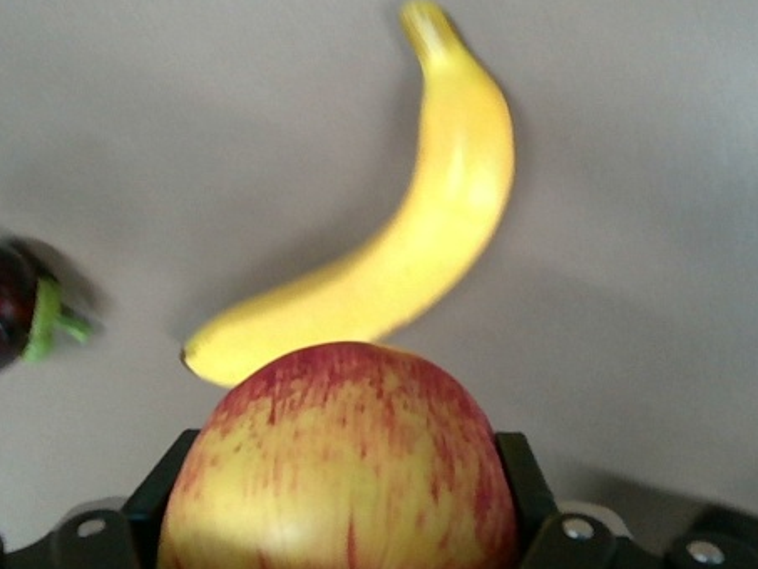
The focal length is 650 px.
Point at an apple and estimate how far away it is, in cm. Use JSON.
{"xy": [342, 496], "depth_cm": 10.2}
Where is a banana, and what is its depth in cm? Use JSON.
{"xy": [367, 293], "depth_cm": 26.3}
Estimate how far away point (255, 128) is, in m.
0.282
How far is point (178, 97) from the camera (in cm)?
28.0
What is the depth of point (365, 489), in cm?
10.3
